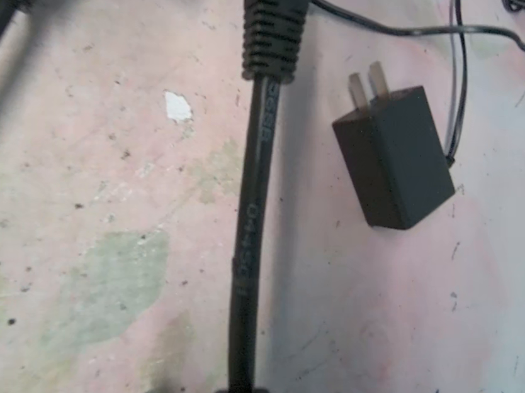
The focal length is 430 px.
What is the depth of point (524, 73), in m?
0.254
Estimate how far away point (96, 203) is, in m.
0.149
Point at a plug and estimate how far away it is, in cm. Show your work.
Pixel: (387, 137)
Opposite edges: (345, 162), (435, 130)
Size in the image = sqrt((435 - 345)**2 + (162 - 130)**2) = 96 px
Actual size ~ 4.0 cm
Depth = focal length * actual size / size in the image = 430 * 4.0 / 96 = 17.9 cm
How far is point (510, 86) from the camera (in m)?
0.248
